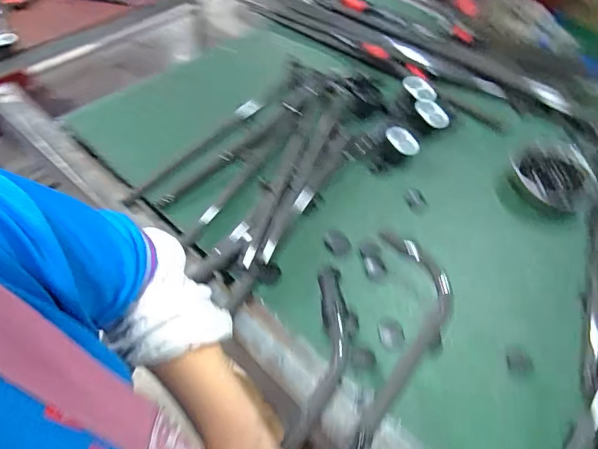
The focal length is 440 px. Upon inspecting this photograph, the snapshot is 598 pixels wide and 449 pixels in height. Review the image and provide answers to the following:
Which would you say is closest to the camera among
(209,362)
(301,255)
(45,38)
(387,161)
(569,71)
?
(209,362)

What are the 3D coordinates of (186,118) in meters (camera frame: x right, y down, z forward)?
(-0.237, -0.223, 0.924)

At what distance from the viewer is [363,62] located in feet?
3.524

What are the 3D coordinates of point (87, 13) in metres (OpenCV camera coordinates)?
(-0.707, -0.703, 1.464)

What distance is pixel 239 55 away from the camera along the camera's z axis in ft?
3.429

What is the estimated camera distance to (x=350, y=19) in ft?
3.643

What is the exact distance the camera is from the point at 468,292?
0.803m

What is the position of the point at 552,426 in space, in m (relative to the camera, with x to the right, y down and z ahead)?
(0.325, 0.259, 0.562)

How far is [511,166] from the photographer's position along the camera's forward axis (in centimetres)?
84.2

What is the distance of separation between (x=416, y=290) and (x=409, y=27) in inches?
28.21

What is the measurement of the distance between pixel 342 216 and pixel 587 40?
1220 millimetres

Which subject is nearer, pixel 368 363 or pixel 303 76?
pixel 368 363

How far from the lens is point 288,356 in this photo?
0.586 metres

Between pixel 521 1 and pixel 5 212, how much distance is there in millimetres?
1876

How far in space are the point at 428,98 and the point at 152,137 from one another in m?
0.577

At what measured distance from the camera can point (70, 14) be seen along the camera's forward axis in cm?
145.5

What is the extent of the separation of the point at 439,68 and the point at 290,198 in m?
0.597

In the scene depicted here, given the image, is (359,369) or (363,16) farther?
(363,16)

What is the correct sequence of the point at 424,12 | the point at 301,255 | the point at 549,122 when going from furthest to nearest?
the point at 424,12, the point at 549,122, the point at 301,255

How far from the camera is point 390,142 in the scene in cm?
82.3

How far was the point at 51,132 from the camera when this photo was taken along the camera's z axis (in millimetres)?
814

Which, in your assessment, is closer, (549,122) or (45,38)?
(549,122)

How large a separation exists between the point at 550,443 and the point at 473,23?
3.573 ft
